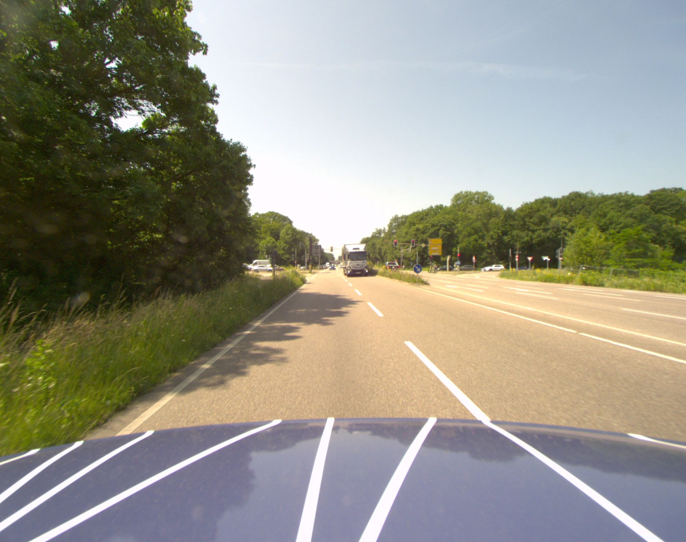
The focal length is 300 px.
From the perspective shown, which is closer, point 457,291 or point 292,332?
point 292,332

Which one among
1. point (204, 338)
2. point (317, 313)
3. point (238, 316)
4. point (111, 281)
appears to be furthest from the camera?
point (111, 281)

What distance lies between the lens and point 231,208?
476 inches

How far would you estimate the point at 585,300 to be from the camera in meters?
14.3

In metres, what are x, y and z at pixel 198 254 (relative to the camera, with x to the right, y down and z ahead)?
(-9.40, -1.06, 19.04)

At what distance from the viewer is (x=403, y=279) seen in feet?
74.0

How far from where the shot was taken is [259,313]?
9651 mm

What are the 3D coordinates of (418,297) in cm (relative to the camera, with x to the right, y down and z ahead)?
(349, 123, 1435)

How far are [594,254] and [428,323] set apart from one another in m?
50.9

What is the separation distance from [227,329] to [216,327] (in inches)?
10.1

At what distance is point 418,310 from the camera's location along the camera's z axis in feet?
34.4

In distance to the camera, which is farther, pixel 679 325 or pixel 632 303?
pixel 632 303

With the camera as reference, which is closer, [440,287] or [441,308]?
[441,308]

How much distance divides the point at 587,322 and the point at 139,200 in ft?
41.3

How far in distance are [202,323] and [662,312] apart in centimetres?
1501

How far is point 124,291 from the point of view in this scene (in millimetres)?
14081

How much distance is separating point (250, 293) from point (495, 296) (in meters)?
11.9

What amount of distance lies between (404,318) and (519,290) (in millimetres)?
13943

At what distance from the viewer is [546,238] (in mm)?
80705

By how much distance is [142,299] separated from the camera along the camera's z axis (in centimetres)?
1598

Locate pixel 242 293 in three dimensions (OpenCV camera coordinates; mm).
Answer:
(-3390, 743, 9989)

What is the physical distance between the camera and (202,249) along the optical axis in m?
16.6

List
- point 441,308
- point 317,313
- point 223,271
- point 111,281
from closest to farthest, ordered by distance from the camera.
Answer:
point 317,313 → point 441,308 → point 111,281 → point 223,271
